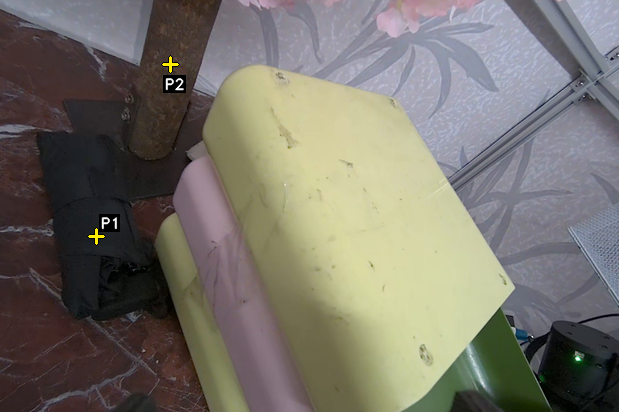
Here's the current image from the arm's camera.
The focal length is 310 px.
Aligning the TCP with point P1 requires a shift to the left.
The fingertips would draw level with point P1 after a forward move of 6.8 inches.
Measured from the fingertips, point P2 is 12.2 inches away.
